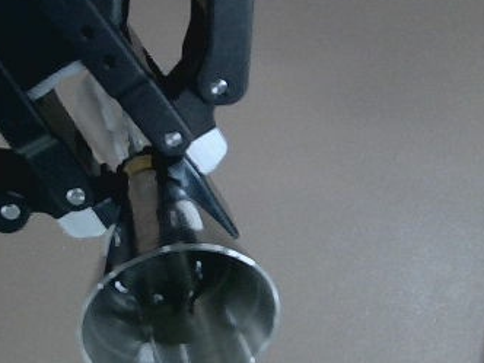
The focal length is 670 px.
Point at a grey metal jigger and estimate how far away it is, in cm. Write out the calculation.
Position in the image: (182, 308)
Edges: (106, 263), (277, 313)
Size in the image = √((277 − 106)² + (313 − 263)²) = 178 px
Real size ≈ 4.3 cm
Depth = focal length × real size ÷ size in the image = 670 × 4.3 ÷ 178 = 16.2 cm
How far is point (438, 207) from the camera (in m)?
0.429
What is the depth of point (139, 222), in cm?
16.7
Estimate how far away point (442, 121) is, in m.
0.417
